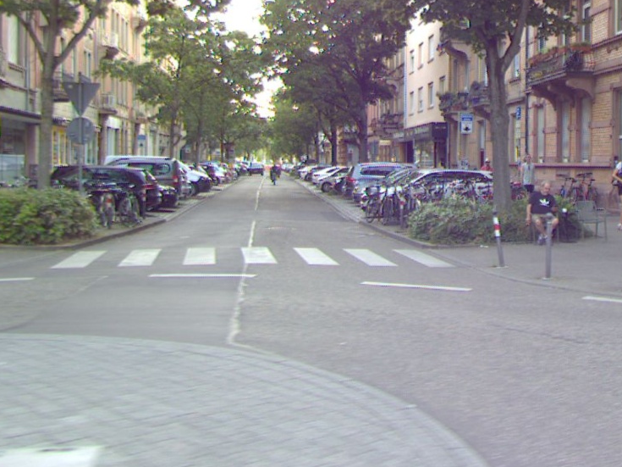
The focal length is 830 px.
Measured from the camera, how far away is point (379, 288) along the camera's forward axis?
33.5 ft

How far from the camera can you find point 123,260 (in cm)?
1350

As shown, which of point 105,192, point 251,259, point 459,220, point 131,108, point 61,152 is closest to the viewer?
point 251,259

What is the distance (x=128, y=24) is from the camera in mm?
60699

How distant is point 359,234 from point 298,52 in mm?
25176

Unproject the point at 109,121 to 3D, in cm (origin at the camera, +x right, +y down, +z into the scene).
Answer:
(-1244, -682, 5388)

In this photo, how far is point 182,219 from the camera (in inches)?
903

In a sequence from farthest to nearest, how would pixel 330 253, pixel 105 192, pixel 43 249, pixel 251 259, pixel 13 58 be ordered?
pixel 13 58 > pixel 105 192 > pixel 43 249 > pixel 330 253 > pixel 251 259

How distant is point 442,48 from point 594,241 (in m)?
34.6

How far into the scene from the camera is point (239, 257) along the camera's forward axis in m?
13.6

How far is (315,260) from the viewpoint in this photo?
44.1 ft

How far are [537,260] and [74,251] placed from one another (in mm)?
7940

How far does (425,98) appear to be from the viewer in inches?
2117

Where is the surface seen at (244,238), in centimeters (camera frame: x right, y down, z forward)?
(-129, 9, 1708)

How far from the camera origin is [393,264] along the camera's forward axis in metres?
13.0

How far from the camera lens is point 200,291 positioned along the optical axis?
991 centimetres

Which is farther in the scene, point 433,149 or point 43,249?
point 433,149

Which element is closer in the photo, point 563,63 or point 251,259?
point 251,259

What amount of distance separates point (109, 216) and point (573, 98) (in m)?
15.2

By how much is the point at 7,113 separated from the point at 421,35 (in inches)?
1189

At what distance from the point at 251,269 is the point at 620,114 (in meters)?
16.0

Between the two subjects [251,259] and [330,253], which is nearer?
[251,259]

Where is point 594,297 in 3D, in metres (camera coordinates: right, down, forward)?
(3.27, 0.72, 9.36)
